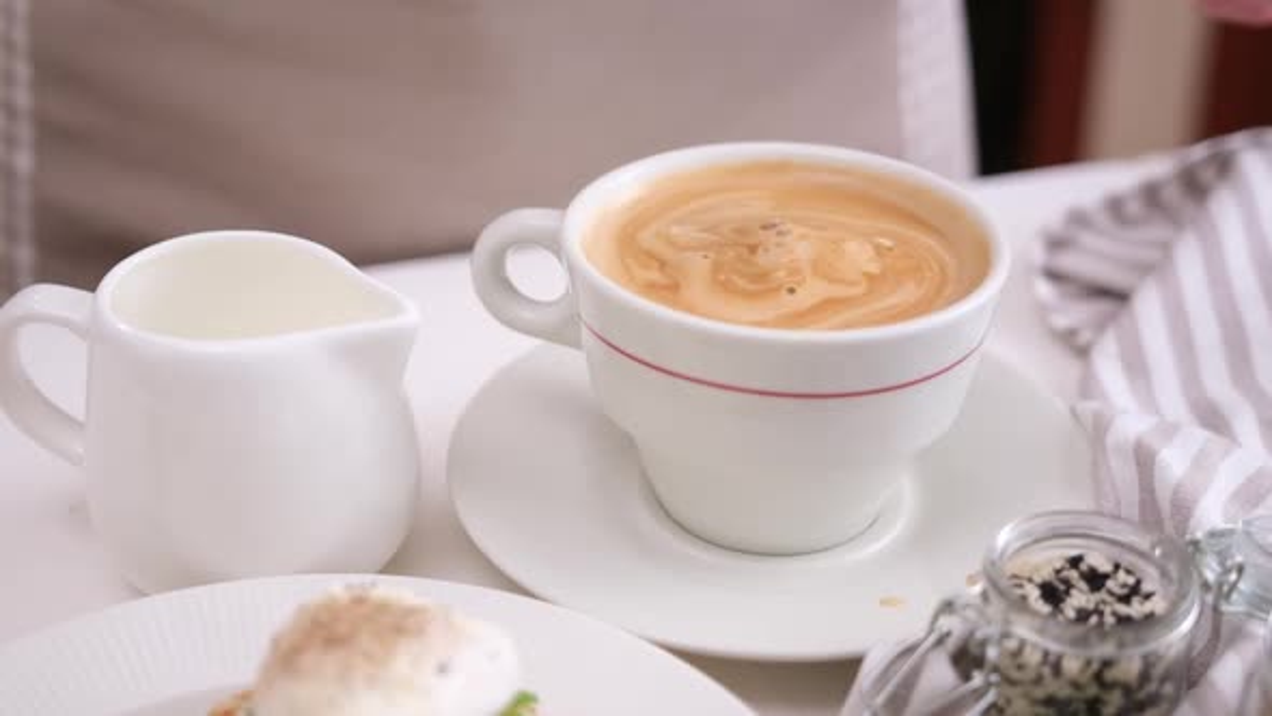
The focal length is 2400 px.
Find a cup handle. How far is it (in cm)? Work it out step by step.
Location: (503, 285)
Opposite edges: (501, 216), (546, 339)
Span in the image = √((546 − 501)² + (339 − 216)²) = 131 px
Actual span ≈ 3.2 cm
Distance = focal length × actual span ÷ span in the image = 2400 × 3.2 ÷ 131 = 58.6 cm
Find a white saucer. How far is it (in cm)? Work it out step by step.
Location: (725, 596)
Opposite edges: (458, 510), (1087, 505)
Span in the image = √((1087 − 458)² + (510 − 505)²) = 629 px
Actual span ≈ 15.1 cm
Distance = focal length × actual span ÷ span in the image = 2400 × 15.1 ÷ 629 = 57.6 cm
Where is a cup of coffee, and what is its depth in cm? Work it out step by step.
Location: (766, 324)
Opposite edges: (473, 268), (973, 367)
Span in the image = √((973 − 473)² + (367 − 268)²) = 510 px
Actual span ≈ 11.9 cm
Distance = focal length × actual span ÷ span in the image = 2400 × 11.9 ÷ 510 = 56.0 cm
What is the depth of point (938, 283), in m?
0.57
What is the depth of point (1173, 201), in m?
0.73
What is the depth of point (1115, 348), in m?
0.66
